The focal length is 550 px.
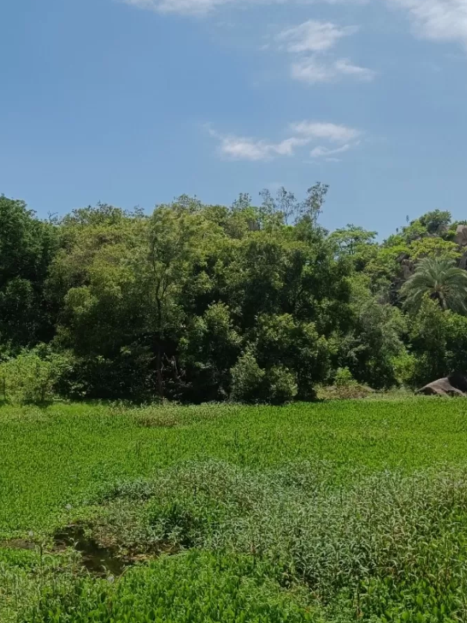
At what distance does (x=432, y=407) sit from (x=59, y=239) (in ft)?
78.4

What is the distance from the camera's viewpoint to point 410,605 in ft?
21.2

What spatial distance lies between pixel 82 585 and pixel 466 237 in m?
52.2

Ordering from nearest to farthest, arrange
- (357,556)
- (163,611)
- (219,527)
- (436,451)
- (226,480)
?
(163,611)
(357,556)
(219,527)
(226,480)
(436,451)

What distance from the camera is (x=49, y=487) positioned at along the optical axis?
11.6 m

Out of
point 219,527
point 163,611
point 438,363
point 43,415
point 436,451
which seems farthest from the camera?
point 438,363

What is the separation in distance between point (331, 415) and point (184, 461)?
9482mm

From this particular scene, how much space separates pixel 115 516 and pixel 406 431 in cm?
1110

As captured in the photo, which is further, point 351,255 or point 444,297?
point 444,297

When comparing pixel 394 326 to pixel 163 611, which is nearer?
pixel 163 611

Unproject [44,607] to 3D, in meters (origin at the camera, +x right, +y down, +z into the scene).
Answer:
(-2.25, 3.53, 6.16)

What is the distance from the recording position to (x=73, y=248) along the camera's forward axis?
1299 inches

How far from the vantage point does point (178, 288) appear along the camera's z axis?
2545cm

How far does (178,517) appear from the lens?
32.3 feet

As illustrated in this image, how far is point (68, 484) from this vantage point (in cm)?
1187

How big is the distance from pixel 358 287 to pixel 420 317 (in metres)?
4.98

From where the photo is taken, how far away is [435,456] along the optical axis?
14032 millimetres

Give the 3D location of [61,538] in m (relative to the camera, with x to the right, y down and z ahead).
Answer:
(-3.11, 4.11, 9.47)

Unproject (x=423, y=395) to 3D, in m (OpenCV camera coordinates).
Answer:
(9.84, 4.42, 29.18)

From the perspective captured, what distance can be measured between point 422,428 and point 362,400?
7.65 m

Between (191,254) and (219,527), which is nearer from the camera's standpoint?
(219,527)

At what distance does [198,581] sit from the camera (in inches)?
277

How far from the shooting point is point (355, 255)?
4446 cm
